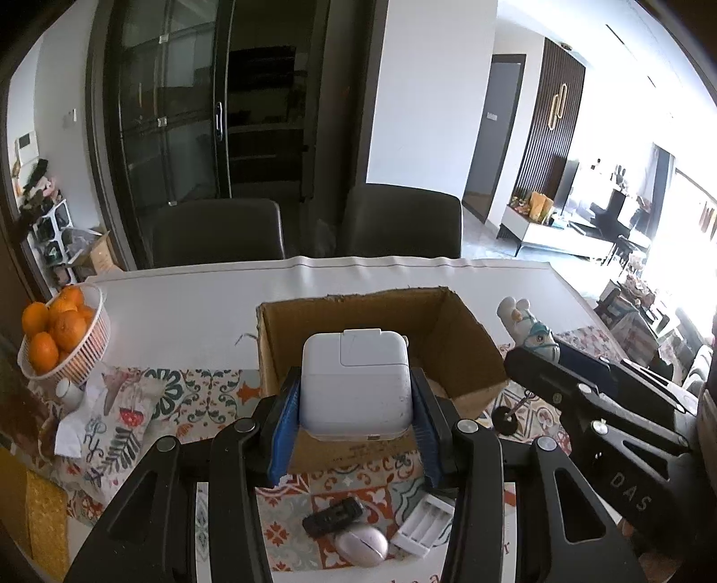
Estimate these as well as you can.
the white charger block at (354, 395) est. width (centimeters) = 4.2
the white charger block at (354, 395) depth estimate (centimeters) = 9.8
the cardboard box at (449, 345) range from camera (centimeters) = 34.6
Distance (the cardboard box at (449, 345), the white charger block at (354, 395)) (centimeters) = 27.7
